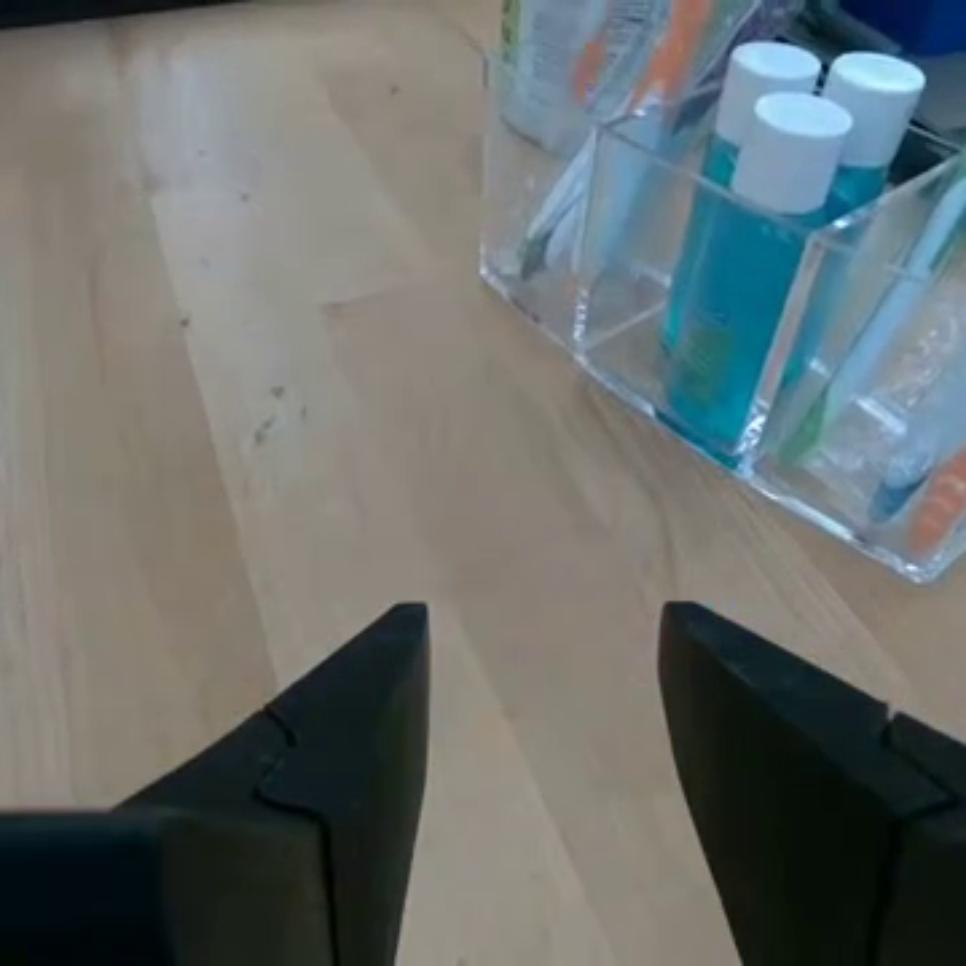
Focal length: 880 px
[request] Do you know how wide the white cap @ x=787, y=165 is in cm? Return JSON.
[reply] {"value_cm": 2.1}
[request] What's the camera's distance to the white cap @ x=787, y=165 in cm? Return JSON.
[reply] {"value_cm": 19.9}
